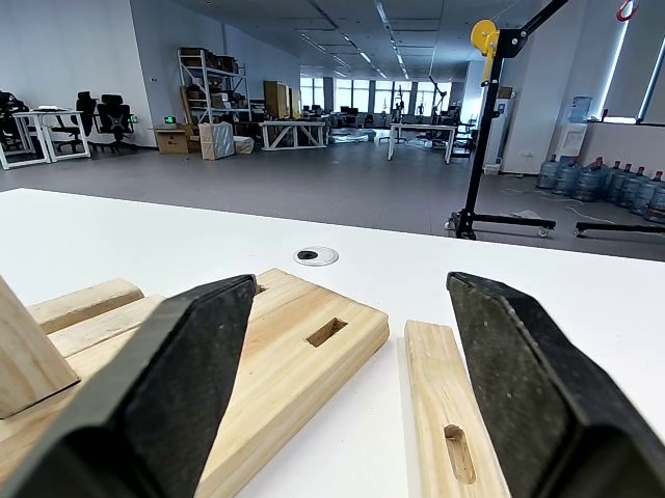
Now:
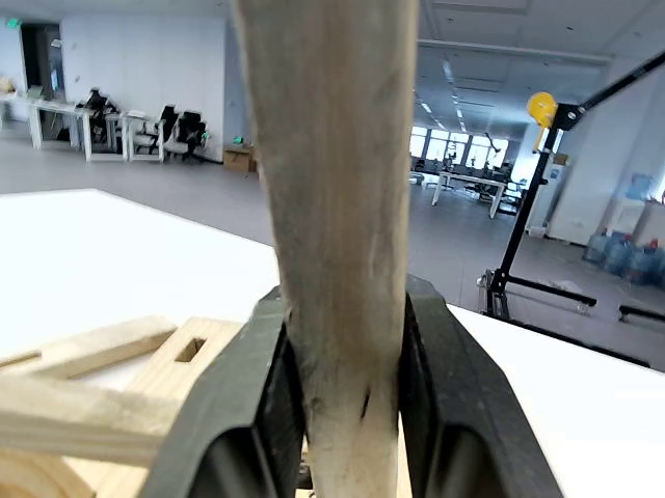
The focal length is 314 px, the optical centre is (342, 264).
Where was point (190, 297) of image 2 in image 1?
[168, 275]
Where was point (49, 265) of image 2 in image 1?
out of view
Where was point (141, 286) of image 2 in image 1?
[107, 274]
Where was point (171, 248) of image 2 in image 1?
[130, 231]
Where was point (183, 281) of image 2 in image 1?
[154, 261]
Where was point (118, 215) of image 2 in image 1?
[57, 207]
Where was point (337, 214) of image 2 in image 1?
moved
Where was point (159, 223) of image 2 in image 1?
[107, 209]
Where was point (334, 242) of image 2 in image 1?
moved
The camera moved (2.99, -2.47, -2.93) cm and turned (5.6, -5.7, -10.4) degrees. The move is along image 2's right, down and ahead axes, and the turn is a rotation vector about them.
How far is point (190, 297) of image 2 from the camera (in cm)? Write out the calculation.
Match in image 1: (168, 275)
Lens distortion: small
Without the rotation = (168, 275) rotated by (-5.6, 5.7, 10.4) degrees = (204, 277)
Shift in y = 277 − 297 = -20 px
Pixels from centre = 277 − 264 = 13 px
Depth = (focal length × move down − pixels from centre × move ahead) / shift = (314 × (-2.47) − 13 × (-2.93)) / (-20) = (-775.58 − (-38.09)) / (-20) = -737.49 / (-20) = 36.9 cm
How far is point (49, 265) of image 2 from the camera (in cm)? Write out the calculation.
Match in image 1: out of view, so can't triangulate
Depth ≈ 39.1 cm
